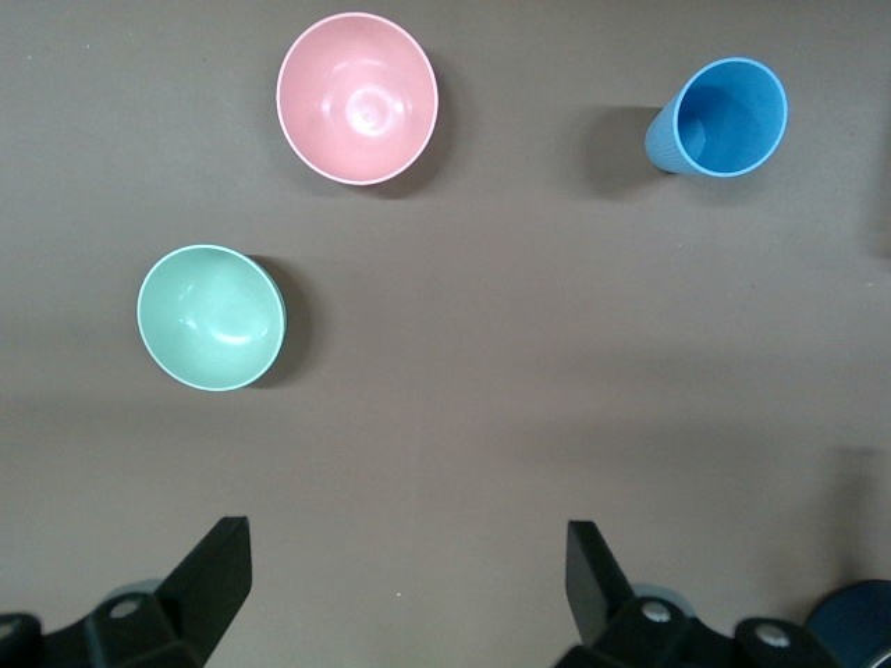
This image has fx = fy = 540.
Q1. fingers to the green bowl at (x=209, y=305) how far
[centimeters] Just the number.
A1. 43.9

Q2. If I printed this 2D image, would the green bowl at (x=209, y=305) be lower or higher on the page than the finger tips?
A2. higher

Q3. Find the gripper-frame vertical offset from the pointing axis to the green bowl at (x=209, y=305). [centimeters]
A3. 4.7 up

